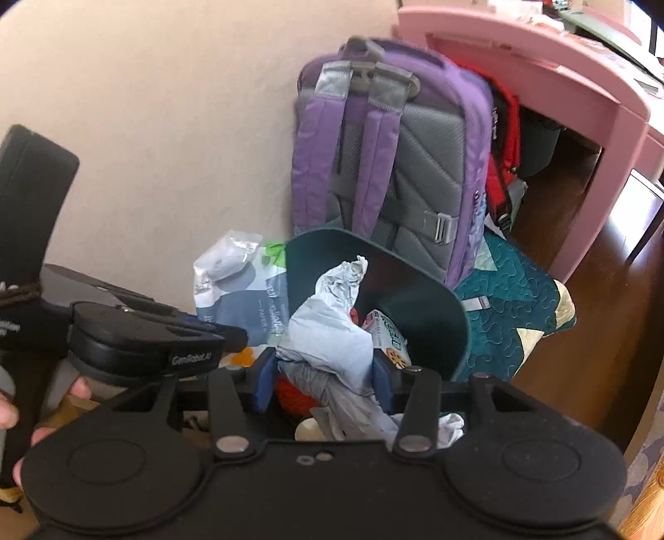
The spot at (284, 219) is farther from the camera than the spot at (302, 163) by 198 mm.
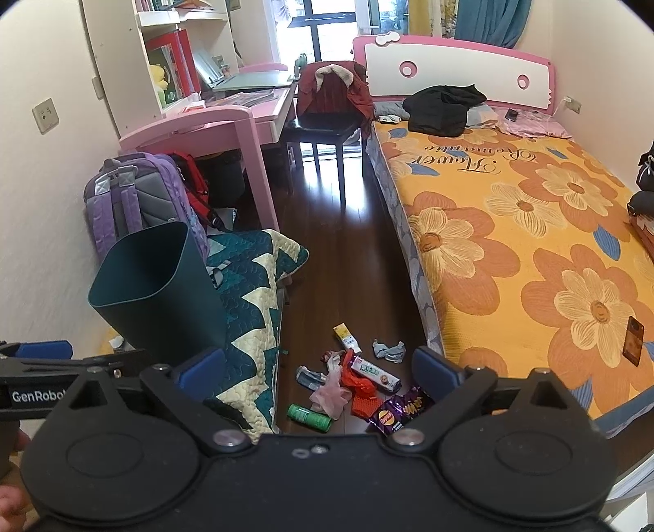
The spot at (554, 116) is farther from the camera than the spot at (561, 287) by 844 mm.
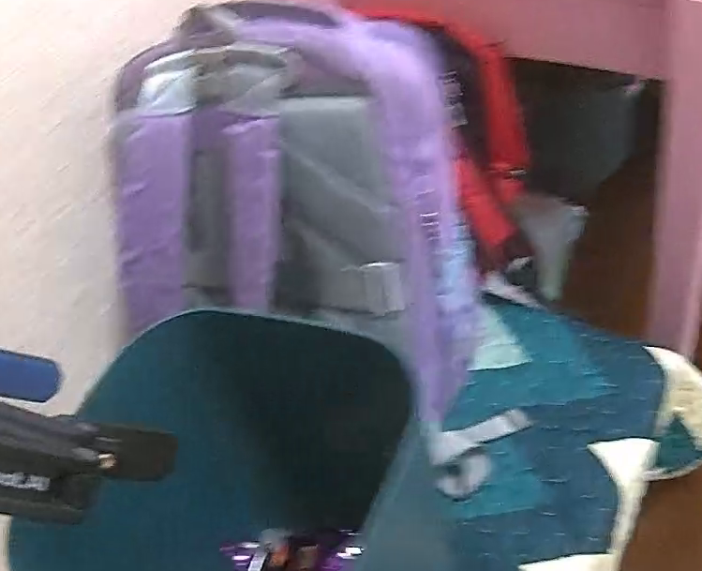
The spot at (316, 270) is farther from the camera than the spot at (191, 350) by 97 mm.
